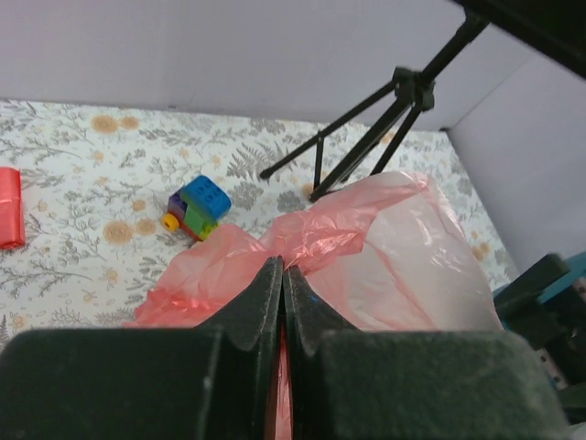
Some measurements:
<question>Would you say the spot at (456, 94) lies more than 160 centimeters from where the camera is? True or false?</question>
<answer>false</answer>
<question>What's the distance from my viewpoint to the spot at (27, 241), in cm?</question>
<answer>48.1 centimeters</answer>
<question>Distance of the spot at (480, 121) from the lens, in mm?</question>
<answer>962 millimeters</answer>
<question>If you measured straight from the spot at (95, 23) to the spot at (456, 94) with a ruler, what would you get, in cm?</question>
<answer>80.7 centimeters</answer>
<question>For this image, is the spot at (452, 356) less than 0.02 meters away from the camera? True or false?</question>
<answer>false</answer>
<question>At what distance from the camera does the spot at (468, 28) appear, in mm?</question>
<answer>374 millimeters</answer>
